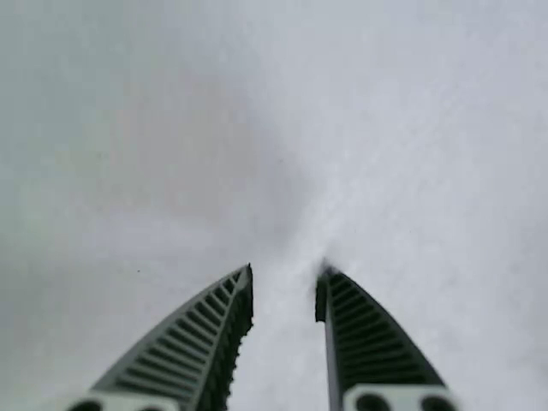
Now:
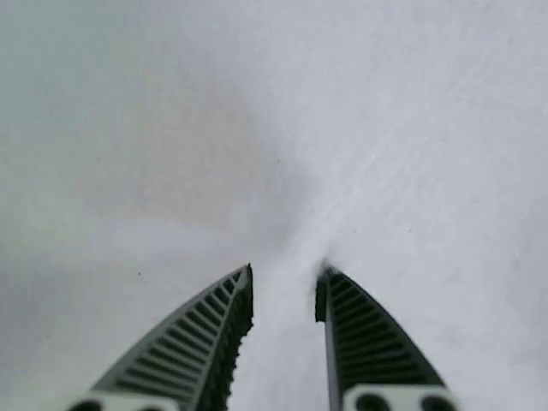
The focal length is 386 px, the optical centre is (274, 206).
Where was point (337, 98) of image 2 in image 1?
[338, 99]
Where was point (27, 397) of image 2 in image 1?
[25, 397]
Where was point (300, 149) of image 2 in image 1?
[301, 149]
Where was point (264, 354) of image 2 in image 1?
[263, 354]
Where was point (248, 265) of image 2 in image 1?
[248, 265]
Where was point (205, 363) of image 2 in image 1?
on the gripper
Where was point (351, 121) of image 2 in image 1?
[352, 122]
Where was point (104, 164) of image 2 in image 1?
[104, 163]
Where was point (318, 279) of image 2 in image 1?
[318, 279]
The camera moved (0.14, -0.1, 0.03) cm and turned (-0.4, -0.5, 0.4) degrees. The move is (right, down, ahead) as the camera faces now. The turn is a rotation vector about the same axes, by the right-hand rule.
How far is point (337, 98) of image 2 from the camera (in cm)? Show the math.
Same point in image 1: (338, 99)
Lens distortion: small
Without the rotation = (338, 99) rotated by (0.4, 0.5, -0.4) degrees = (341, 95)
Disparity in x = 341 - 337 = 4 px, too small to triangulate
Depth by eye ~ 14.7 cm
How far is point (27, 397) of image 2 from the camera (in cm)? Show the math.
Same point in image 1: (25, 397)
Lens distortion: small
Without the rotation = (25, 397) rotated by (0.4, 0.5, -0.4) degrees = (32, 394)
Disparity in x = 32 - 27 = 5 px, too small to triangulate
Depth by eye ~ 13.9 cm
